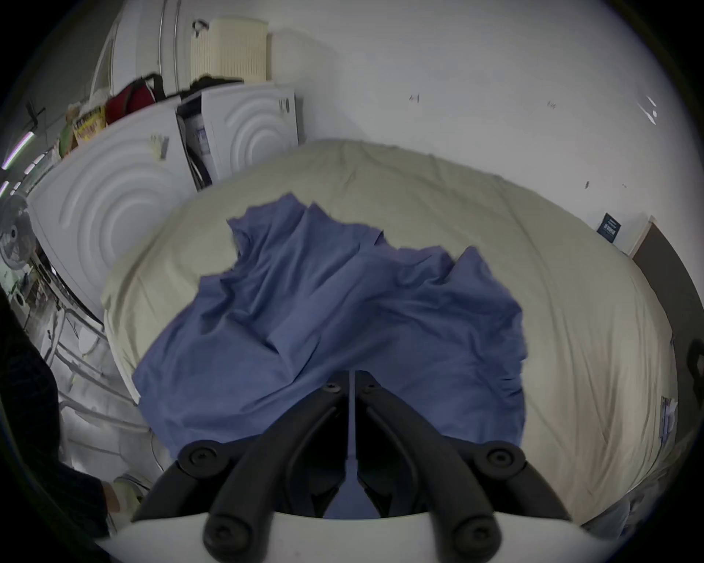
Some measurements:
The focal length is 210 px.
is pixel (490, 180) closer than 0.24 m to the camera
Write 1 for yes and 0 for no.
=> 0
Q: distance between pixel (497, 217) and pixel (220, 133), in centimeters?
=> 89.4
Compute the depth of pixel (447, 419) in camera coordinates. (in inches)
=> 5.4
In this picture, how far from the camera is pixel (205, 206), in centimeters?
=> 34.0
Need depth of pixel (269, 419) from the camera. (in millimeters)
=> 138
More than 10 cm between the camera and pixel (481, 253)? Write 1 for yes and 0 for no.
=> 1
